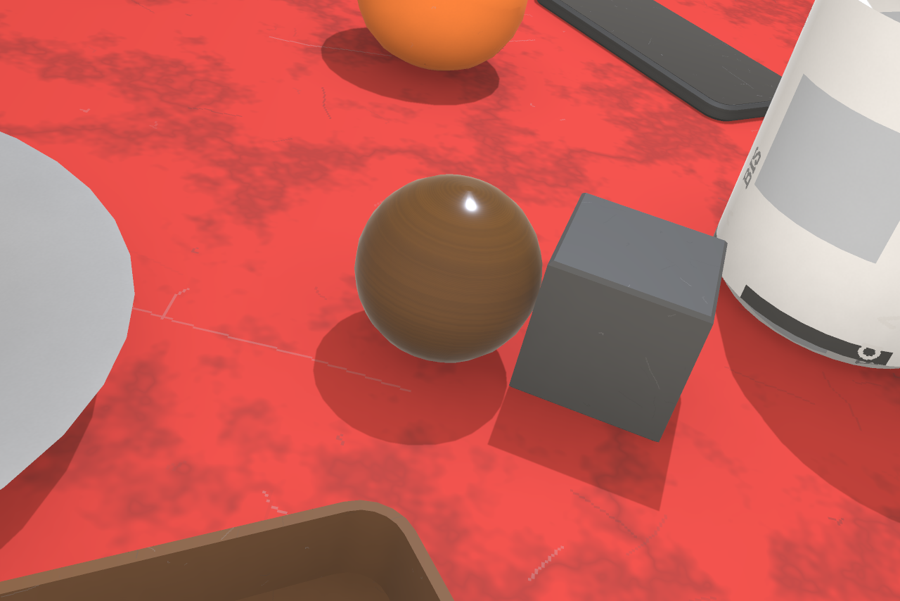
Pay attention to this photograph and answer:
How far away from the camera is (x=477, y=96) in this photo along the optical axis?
41.8 centimetres

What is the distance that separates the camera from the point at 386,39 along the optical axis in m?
0.41

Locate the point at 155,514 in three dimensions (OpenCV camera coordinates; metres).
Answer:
(-0.063, 0.046, 0.209)

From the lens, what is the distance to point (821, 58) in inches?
11.09

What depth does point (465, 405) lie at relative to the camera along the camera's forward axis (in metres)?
0.26

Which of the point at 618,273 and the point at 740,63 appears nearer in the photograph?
the point at 618,273

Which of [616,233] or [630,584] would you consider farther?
[616,233]

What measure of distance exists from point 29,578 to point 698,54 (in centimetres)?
42.3

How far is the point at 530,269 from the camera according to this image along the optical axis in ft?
0.81

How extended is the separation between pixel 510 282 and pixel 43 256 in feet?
0.40

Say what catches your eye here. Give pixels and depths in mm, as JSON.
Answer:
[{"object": "ball", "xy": [448, 268], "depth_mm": 237}]

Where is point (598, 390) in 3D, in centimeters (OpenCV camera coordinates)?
(3.9, 2.4, 25.7)

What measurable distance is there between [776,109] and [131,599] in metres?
0.23

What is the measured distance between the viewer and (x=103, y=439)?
0.22 metres

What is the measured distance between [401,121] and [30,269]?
0.17 meters

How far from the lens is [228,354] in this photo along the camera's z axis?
25.5 cm

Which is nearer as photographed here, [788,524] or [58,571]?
[58,571]

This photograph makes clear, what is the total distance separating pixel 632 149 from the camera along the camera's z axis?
0.41m
